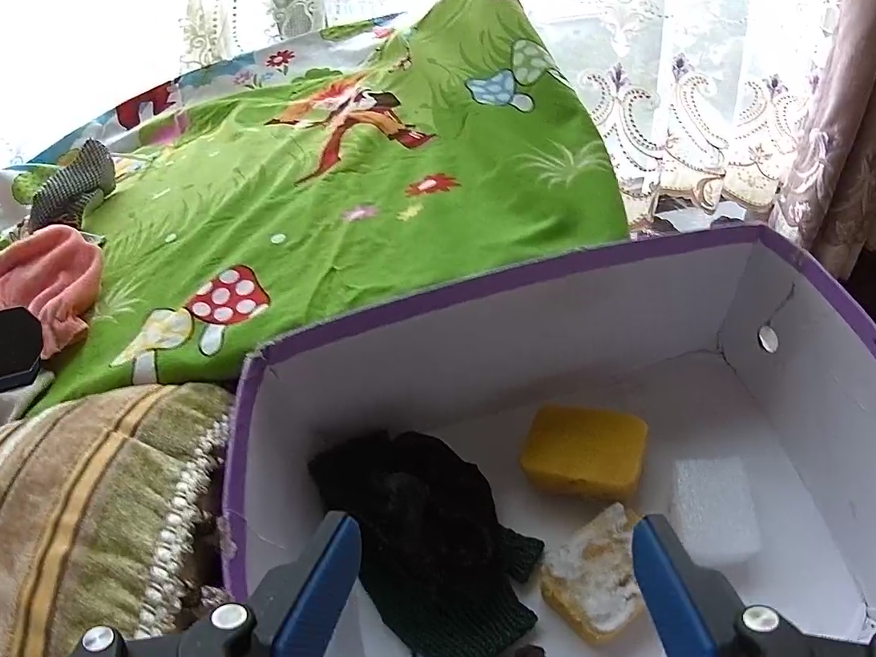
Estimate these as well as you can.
Sweeping a sheet leftward across the whole view, which ends up covered first: the dark knitted glove or the yellow sponge located at (585, 451)? The yellow sponge.
Suppose a robot must pull the crumbled yellow-and-white sponge located at (593, 572), not push it, so it lines up with the image centre. Which side of the crumbled yellow-and-white sponge located at (593, 572) should the gripper hold, left or right? Left.
Nudge the white foam block located at (717, 511) a little rightward in the picture: are the dark knitted glove and the white foam block located at (717, 511) then closer together or further apart? Further apart.
If a marble started at the yellow sponge located at (585, 451) and rolled straight toward the right edge of the photo, would it cross the photo's centre line? No.
